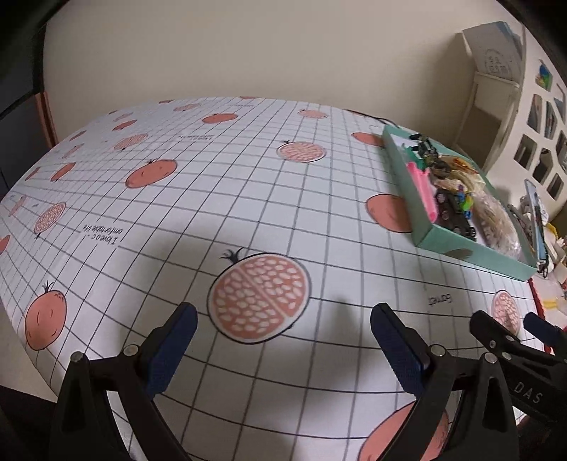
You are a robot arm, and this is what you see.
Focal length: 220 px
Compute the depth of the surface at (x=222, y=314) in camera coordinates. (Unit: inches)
5.0 inches

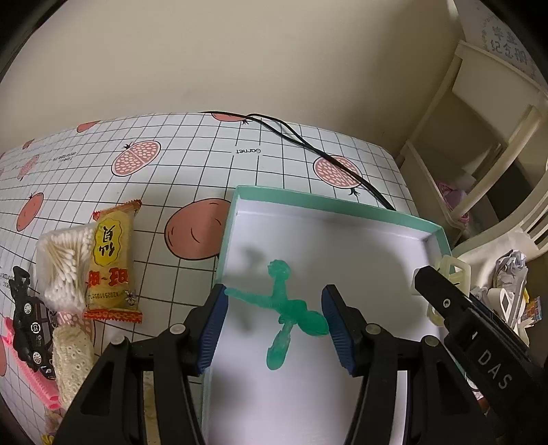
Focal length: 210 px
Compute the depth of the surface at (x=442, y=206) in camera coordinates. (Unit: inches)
9.8 inches

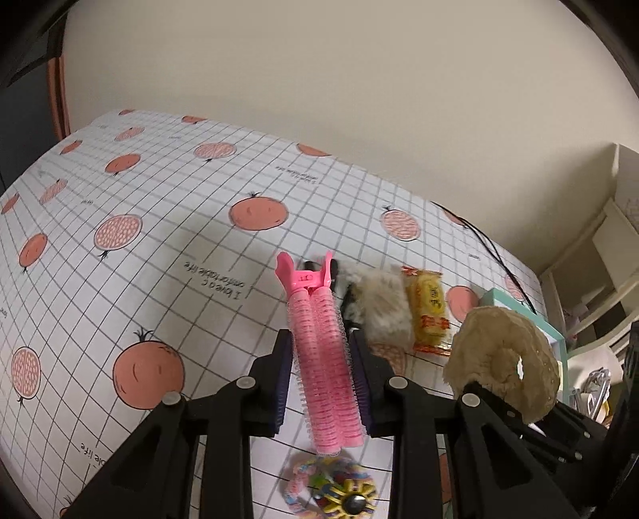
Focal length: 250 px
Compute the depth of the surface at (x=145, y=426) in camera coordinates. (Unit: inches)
1.9 inches

